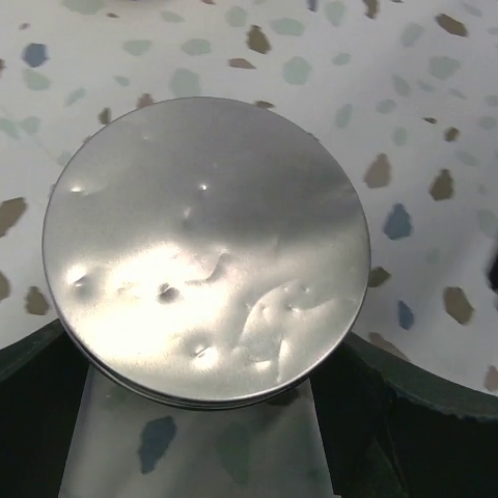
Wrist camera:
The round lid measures 8 centimeters across.
